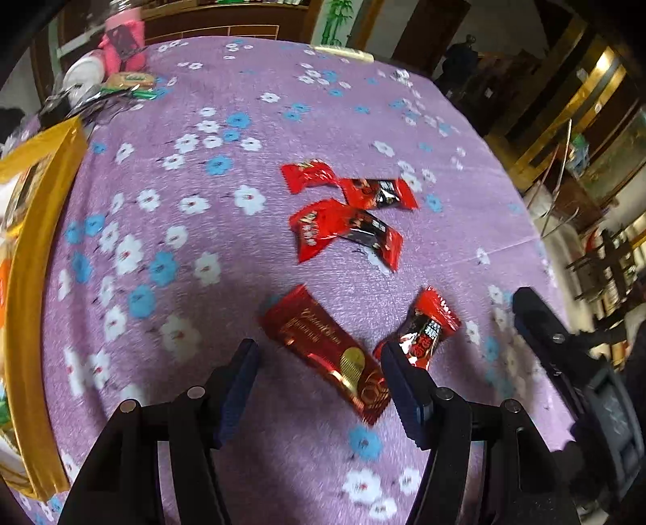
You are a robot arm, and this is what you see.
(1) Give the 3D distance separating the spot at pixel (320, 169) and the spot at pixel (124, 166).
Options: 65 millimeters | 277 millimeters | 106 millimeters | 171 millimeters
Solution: 171 millimeters
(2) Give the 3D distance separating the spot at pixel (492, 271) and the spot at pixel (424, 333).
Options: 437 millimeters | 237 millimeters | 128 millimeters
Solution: 128 millimeters
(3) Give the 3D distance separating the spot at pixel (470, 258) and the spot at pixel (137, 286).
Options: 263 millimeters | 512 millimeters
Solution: 263 millimeters
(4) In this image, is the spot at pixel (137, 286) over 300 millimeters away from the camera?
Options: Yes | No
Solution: No
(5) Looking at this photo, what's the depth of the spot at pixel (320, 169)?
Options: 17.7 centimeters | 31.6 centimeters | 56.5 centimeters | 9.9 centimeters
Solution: 17.7 centimeters
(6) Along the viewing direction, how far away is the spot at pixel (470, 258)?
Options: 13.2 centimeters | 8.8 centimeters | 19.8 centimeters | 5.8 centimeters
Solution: 19.8 centimeters
